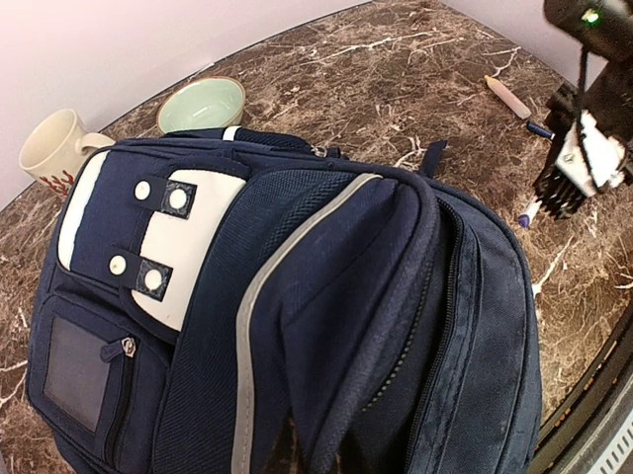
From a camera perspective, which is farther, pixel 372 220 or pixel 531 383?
pixel 531 383

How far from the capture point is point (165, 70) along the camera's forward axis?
521 millimetres

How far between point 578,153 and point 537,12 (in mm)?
540

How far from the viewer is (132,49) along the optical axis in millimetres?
454

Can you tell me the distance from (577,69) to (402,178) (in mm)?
639

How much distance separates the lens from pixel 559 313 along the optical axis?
29.3cm

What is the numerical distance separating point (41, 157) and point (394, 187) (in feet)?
1.370

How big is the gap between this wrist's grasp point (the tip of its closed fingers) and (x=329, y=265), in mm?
53

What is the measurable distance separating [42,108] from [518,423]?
699mm

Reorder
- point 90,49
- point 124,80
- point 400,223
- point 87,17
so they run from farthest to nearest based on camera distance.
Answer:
point 124,80 → point 90,49 → point 87,17 → point 400,223

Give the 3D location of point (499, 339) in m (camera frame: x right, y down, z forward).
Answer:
(0.105, 0.055, 0.160)

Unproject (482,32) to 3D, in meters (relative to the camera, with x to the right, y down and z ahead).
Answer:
(0.350, -0.414, 0.534)

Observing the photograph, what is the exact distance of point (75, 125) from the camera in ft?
0.987

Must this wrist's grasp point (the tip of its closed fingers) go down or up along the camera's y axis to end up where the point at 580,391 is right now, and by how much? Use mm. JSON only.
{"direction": "down", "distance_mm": 108}

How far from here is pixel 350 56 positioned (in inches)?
19.99

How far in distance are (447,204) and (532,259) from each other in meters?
0.251

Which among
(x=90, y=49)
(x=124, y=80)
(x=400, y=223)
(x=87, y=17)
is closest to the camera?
(x=400, y=223)

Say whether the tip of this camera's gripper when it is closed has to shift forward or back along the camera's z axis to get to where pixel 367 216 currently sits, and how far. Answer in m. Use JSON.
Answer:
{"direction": "forward", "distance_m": 0.029}

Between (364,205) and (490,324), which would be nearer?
(364,205)

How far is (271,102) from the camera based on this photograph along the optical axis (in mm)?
470

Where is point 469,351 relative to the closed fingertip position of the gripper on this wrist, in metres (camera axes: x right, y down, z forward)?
(0.084, 0.007, 0.069)

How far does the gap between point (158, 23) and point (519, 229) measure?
610mm

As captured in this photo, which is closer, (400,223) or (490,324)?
(400,223)

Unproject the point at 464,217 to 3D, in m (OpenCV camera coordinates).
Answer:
(0.080, -0.010, 0.161)

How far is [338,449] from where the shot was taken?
0.069m

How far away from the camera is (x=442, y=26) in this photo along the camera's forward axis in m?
0.545

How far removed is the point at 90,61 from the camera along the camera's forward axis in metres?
0.421
